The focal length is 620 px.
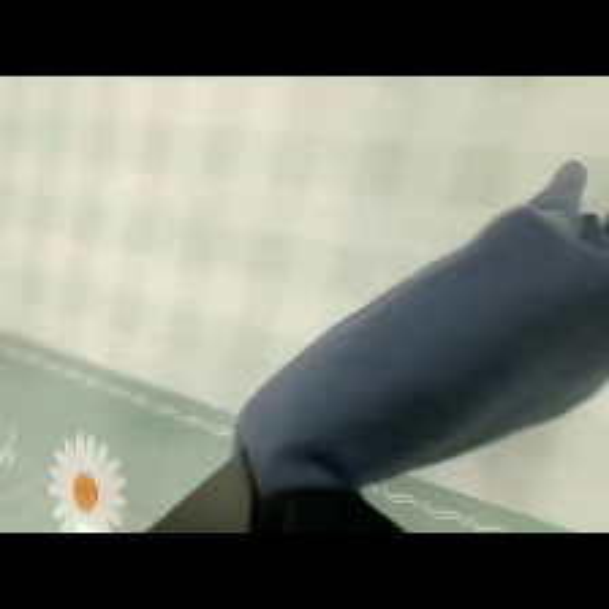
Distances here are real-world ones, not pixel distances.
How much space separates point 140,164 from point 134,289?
125mm

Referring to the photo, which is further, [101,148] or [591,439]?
[101,148]

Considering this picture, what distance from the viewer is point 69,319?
69.4cm

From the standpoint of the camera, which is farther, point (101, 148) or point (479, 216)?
point (101, 148)

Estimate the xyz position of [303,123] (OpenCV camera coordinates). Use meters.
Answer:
(0.032, -0.175, 0.508)

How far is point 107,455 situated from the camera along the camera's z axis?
663mm

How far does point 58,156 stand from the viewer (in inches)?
27.32

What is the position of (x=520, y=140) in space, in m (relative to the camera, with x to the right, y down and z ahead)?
(0.170, -0.132, 0.416)

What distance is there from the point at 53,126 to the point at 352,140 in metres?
0.38

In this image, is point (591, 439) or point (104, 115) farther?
point (104, 115)

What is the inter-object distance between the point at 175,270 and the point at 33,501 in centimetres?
34.1

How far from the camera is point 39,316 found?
724mm

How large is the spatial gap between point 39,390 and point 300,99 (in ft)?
1.46

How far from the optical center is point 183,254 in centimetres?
59.6

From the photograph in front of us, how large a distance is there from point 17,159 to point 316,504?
711 millimetres

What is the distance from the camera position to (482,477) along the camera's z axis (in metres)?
0.44

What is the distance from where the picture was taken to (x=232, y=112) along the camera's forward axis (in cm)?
54.7

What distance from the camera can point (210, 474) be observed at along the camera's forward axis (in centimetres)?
58.2

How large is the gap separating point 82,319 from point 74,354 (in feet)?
0.14

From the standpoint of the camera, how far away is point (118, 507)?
655 millimetres

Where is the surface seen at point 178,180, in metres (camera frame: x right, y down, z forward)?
(-0.082, -0.150, 0.593)
